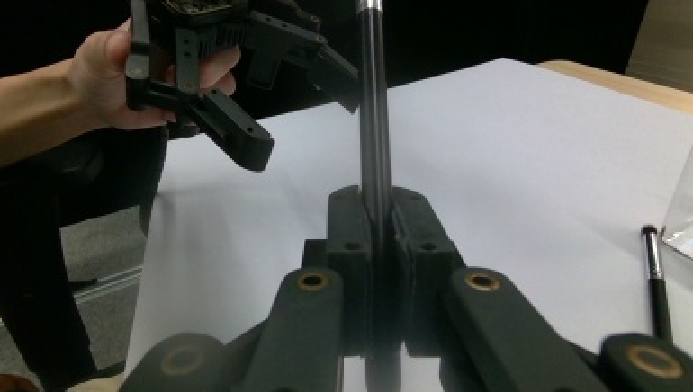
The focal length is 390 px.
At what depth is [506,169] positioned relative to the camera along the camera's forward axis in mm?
334

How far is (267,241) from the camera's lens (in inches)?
11.69

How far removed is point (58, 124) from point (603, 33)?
1.264m

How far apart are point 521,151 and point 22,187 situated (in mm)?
427

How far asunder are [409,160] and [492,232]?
120mm

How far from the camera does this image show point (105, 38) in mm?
219

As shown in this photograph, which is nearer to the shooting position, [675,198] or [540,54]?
[675,198]

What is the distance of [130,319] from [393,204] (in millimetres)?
1205

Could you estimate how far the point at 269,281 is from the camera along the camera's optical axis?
26.2 cm

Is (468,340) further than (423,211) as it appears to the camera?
No

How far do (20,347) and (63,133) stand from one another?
261 millimetres

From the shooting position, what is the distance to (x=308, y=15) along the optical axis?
0.812 ft

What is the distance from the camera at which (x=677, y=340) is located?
0.628 feet

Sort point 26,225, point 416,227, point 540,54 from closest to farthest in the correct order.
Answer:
point 416,227, point 26,225, point 540,54

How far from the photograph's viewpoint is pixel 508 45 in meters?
0.955

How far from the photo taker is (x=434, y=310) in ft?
0.257

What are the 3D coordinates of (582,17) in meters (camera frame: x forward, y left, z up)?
(1.008, -0.607, 0.462)

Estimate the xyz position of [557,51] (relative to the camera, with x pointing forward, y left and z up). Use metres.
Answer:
(1.031, -0.554, 0.382)

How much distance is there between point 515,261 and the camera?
0.247 m

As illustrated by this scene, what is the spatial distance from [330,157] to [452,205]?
14.3 centimetres

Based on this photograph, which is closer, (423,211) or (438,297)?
(438,297)

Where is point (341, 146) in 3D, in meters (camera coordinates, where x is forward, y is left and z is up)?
(0.413, 0.006, 0.052)

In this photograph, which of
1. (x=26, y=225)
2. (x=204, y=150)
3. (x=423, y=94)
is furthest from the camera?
(x=423, y=94)
